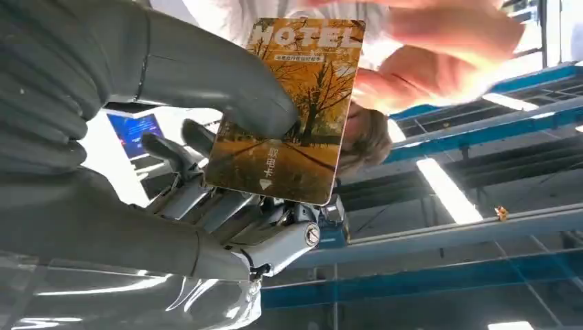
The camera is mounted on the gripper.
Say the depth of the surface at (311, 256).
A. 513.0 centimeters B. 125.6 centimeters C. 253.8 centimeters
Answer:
C.
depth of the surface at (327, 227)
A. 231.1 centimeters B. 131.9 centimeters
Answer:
A.
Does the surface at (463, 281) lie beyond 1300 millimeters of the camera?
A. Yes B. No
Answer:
A.
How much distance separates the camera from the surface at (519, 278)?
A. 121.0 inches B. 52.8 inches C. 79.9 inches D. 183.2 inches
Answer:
C.
